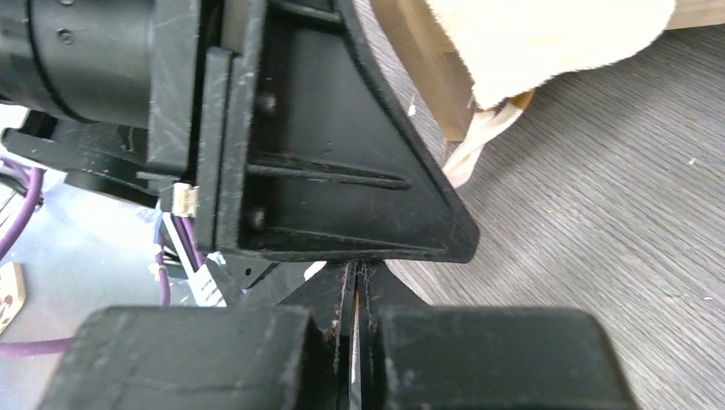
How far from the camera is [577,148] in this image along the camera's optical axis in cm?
21.8

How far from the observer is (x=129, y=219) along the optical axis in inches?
15.61

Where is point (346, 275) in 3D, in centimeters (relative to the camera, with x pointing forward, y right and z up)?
(10.3, -0.5, -1.9)

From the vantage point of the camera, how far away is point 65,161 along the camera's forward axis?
201 mm

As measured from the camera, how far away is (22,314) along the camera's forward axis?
43.9 cm

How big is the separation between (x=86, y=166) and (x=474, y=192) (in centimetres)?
22.8

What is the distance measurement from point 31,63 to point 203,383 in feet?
0.371

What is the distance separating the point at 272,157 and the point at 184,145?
22mm

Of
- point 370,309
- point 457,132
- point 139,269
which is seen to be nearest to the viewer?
point 370,309

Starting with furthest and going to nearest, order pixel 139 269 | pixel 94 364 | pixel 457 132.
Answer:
1. pixel 139 269
2. pixel 457 132
3. pixel 94 364

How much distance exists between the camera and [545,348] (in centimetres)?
3.3

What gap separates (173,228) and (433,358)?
386 millimetres

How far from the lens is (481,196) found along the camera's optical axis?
0.774ft

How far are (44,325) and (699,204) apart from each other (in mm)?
596

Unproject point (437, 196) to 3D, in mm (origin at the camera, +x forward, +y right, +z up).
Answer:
(116, 23, 3)

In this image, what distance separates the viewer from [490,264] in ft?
0.730

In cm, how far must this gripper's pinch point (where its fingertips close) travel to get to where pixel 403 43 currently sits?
9.5

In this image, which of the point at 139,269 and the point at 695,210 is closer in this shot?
the point at 695,210

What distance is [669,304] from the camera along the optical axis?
0.180 m

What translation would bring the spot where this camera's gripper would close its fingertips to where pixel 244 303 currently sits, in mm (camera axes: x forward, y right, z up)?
(142, -92, -60)

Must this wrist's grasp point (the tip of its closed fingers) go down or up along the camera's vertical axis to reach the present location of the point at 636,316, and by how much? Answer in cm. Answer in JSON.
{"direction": "down", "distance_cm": 3.9}

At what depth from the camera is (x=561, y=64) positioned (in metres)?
0.133

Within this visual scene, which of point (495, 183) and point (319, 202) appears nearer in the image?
point (319, 202)

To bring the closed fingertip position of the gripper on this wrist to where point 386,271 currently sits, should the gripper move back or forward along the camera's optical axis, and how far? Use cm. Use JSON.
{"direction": "back", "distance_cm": 4.2}

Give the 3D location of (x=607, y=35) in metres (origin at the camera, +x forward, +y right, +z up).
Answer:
(0.121, 0.080, 0.057)

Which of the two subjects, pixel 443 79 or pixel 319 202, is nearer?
pixel 319 202

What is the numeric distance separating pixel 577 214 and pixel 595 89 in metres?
0.080
